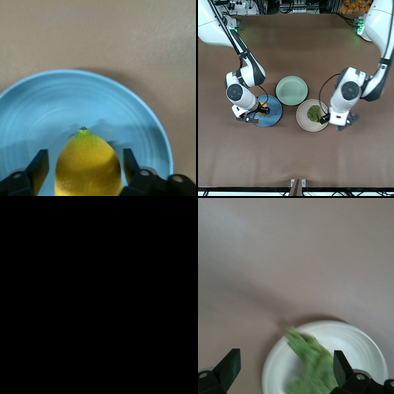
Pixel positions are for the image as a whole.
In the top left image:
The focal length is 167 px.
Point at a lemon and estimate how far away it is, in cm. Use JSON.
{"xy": [87, 164], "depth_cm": 13.1}
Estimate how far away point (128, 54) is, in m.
0.165
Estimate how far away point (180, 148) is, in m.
0.176
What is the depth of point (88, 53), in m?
0.169
